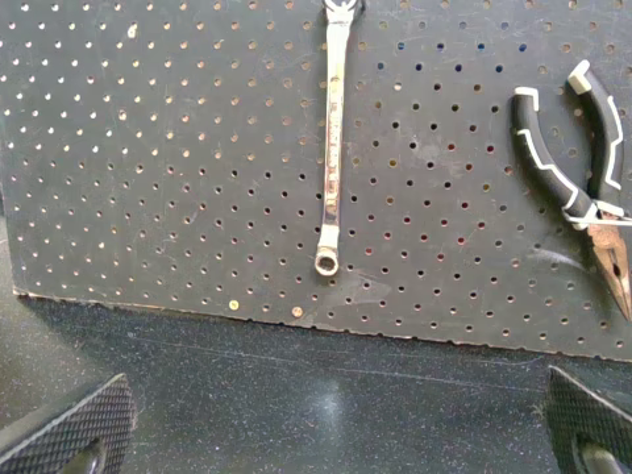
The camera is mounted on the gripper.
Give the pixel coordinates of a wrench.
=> (333, 132)
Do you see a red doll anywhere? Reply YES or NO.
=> NO
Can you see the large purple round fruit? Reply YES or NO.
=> NO
